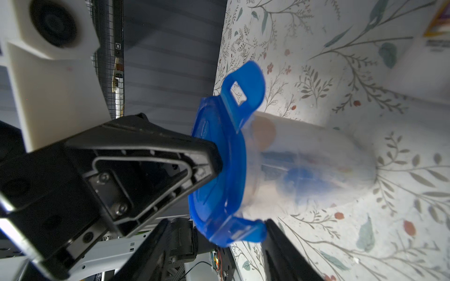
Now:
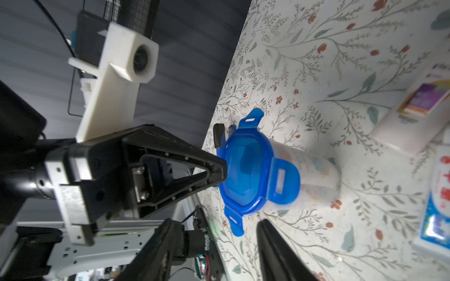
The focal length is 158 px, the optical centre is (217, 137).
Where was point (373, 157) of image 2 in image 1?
[392, 116]
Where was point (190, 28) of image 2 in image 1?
[172, 12]
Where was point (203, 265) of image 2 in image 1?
[217, 259]
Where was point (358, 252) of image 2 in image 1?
[380, 251]
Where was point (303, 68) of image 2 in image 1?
[293, 20]
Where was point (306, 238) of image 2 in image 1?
[312, 233]
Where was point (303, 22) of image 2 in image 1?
out of view
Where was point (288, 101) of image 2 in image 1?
[279, 66]
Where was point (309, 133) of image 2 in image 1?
[305, 101]
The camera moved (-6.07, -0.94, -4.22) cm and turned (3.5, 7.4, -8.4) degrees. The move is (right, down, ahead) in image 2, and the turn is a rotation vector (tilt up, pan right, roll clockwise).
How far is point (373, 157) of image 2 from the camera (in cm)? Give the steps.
Same point in image 1: (392, 116)
Lens distortion: small
Corrected for the turn = (392, 116) rotated by (-3.5, -7.4, 8.4) degrees = (352, 149)
Shift in x = 352 - 373 = -21 px
Pixels from centre = 352 - 217 = 135 px
Depth = (focal length · move right - pixels from centre · move ahead) / shift = (158 · (-6.07) - 135 · (-4.22)) / (-21) = (-959.06 - (-569.7)) / (-21) = -389.36 / (-21) = 18.5 cm
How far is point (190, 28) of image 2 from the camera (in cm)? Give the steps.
Same point in image 1: (172, 12)
Lens distortion: small, but non-square pixels can throw off triangulation
Estimated depth ≈ 53.4 cm
